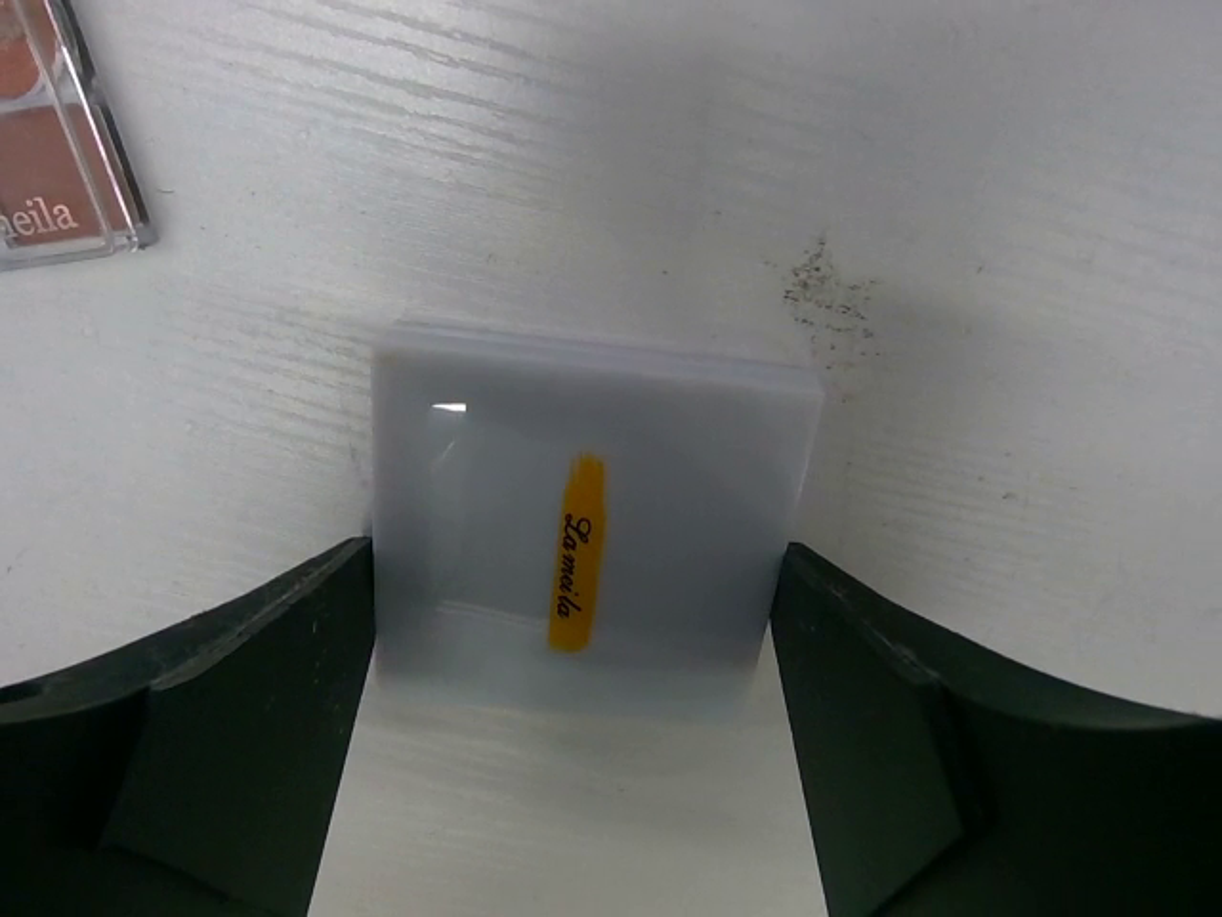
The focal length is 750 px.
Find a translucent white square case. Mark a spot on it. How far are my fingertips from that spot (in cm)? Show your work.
Where the fingertips would meet: pixel (576, 556), depth: about 14.9 cm
Translucent white square case: pixel (592, 507), depth: about 13.2 cm
Forward = object depth - fingertip depth = 13.2 - 14.9 = -1.7 cm
Right of the fingertips: about 0.4 cm
Down from the fingertips: about -1.1 cm
Straight-line distance = sqrt(forward^2 + right^2 + down^2) = sqrt((-1.7)^2 + 0.4^2 + (-1.1)^2) = 2.1 cm
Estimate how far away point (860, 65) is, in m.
0.110
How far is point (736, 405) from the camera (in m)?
0.125
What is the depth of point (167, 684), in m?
0.077
